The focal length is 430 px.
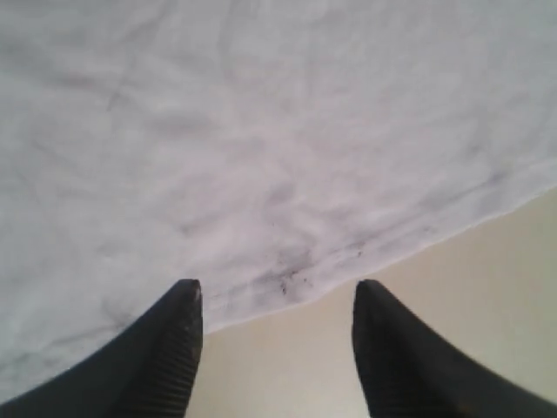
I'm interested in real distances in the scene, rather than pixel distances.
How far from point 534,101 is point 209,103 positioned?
0.183 meters

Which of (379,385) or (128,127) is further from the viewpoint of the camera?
(128,127)

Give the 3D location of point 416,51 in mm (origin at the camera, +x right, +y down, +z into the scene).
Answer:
(75, -75, 232)

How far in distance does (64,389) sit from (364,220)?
20.6cm

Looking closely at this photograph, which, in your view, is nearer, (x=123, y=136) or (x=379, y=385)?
(x=379, y=385)

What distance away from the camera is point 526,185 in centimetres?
25.8

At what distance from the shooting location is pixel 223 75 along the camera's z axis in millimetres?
230

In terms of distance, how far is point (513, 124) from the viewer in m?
0.247

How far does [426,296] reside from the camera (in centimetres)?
27.2

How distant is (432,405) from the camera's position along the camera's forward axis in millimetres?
67

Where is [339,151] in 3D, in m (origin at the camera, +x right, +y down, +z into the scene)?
(0.035, -0.023, 0.243)

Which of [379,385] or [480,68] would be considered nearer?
[379,385]

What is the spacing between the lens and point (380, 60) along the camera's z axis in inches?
9.14

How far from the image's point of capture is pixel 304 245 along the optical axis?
25.7 centimetres

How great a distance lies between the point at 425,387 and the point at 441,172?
0.648 feet

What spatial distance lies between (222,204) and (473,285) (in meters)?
0.165

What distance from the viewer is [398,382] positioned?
0.085 meters
